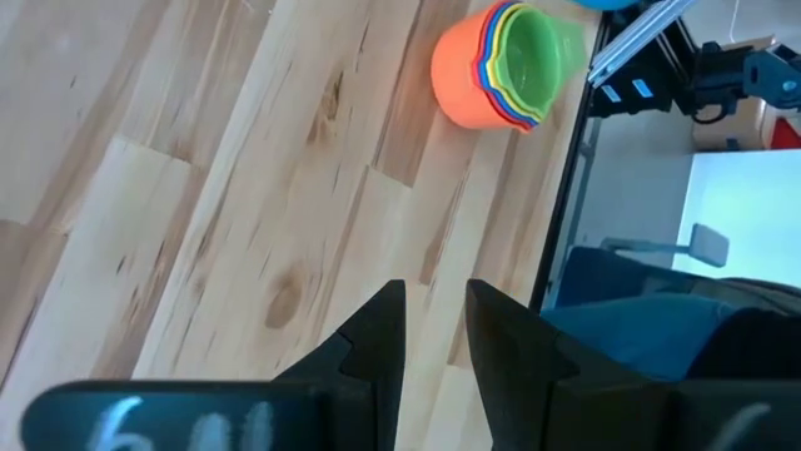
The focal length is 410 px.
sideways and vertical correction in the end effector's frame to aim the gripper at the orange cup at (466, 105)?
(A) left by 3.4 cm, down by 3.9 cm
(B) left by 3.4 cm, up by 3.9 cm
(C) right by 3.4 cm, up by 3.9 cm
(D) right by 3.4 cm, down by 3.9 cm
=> C
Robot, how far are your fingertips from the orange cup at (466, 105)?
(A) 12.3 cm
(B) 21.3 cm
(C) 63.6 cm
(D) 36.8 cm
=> B
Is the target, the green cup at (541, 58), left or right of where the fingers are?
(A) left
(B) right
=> B
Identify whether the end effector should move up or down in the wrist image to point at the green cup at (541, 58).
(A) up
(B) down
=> A
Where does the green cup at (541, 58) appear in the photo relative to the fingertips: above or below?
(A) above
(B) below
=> A
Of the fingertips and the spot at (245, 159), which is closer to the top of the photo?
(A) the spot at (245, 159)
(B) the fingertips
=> A
